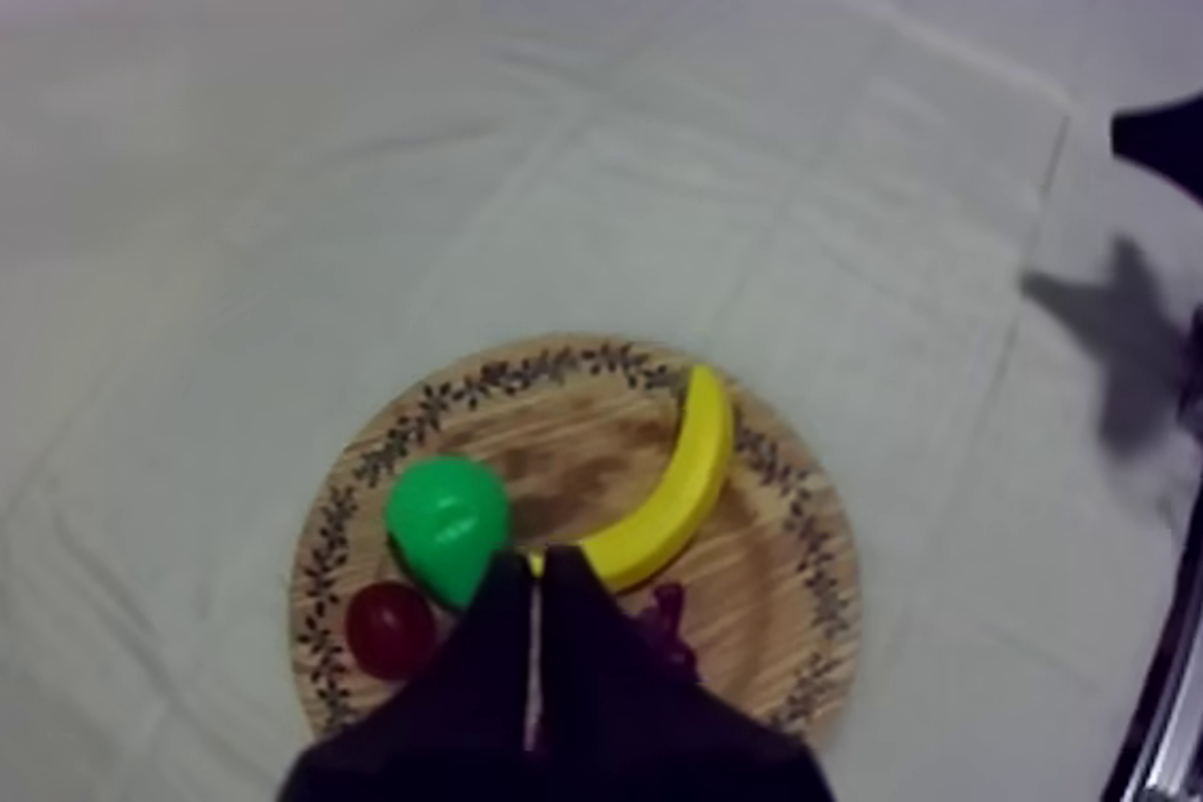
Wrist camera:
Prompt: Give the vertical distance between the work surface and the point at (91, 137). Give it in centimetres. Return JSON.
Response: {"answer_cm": 12.7}

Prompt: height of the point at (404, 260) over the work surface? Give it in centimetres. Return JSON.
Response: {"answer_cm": 0.0}

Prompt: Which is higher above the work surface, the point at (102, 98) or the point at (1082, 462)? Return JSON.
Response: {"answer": "point at (102, 98)"}

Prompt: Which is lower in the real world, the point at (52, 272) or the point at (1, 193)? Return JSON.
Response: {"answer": "point at (52, 272)"}

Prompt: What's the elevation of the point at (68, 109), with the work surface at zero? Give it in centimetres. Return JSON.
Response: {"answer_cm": 15.3}

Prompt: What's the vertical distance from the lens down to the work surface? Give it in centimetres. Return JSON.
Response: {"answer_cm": 45.9}

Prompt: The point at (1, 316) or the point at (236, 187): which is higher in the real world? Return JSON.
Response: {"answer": "point at (1, 316)"}

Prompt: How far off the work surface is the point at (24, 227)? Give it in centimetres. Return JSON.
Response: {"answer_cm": 12.6}

